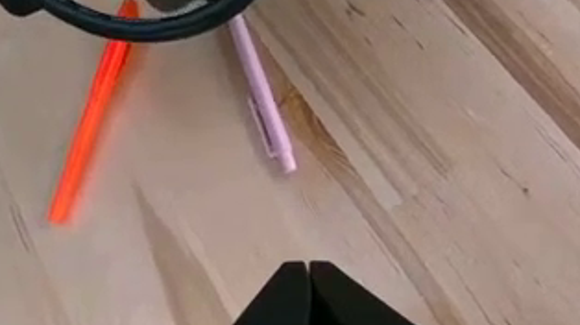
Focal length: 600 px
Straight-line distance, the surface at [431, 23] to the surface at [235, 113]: 11 centimetres.
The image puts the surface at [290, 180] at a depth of 32 centimetres.
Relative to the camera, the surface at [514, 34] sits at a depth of 31 centimetres.
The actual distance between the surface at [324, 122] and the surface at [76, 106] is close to 16 centimetres.
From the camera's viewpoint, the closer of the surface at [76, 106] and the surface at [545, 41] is the surface at [545, 41].
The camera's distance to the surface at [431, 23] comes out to 32 centimetres.
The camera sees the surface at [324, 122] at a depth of 32 centimetres.
